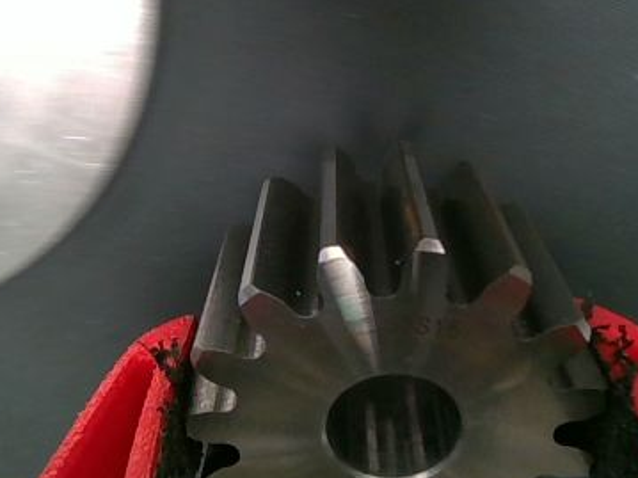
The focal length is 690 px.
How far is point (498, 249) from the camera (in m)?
0.08
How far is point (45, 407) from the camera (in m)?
0.15
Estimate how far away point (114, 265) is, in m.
0.14
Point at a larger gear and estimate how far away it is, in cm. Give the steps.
Position in the image: (393, 363)
Opposite edges: (192, 354), (594, 366)
Size in the image = sqrt((594 - 192)^2 + (366 - 354)^2) = 402 px
Real size: about 4.7 cm
Distance from the camera = focal length * real size / size in the image = 690 * 4.7 / 402 = 8.1 cm
